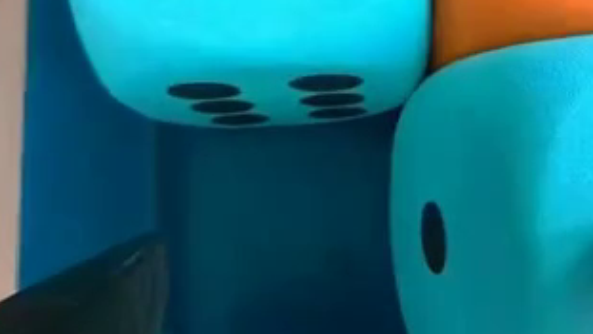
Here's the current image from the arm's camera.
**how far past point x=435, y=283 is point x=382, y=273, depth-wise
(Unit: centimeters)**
6 centimeters.

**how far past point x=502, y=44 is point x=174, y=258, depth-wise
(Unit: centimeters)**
7 centimeters.

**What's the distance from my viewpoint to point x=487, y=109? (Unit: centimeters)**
12 centimeters.

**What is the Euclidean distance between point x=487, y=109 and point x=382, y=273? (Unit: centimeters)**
9 centimeters.

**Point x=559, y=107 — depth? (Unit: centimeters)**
11 centimeters.

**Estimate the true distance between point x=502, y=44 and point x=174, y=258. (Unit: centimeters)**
12 centimeters.

